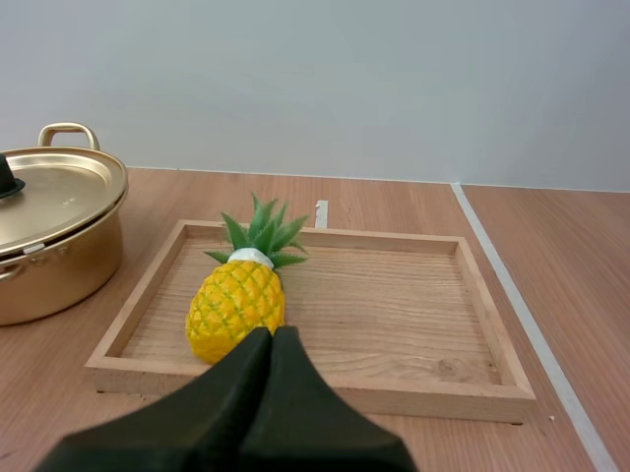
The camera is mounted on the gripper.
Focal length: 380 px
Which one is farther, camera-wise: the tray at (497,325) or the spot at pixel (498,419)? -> the tray at (497,325)
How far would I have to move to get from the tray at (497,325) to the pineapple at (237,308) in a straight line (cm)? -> approx. 17.5 centimetres
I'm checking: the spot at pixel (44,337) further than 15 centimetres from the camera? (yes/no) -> yes
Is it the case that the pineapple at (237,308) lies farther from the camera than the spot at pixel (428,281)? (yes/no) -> no
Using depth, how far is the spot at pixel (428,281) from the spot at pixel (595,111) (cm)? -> approx. 29.2 centimetres
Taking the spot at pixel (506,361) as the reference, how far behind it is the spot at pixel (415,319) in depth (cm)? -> approx. 4.4 centimetres
